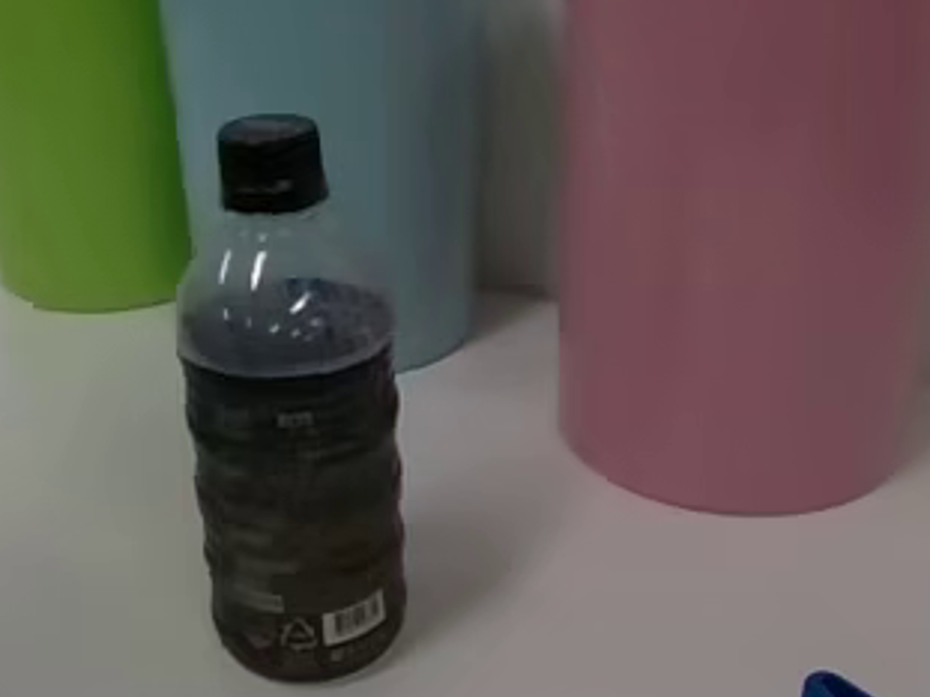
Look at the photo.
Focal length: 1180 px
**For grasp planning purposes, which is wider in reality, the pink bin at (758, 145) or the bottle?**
the pink bin

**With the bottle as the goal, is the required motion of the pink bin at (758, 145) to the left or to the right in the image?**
left

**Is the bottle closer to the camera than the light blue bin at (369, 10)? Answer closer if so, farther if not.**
closer

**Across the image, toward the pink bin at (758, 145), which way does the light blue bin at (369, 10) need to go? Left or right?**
right

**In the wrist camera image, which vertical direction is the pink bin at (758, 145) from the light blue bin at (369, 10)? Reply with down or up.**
down

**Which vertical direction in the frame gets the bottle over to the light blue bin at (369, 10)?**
up

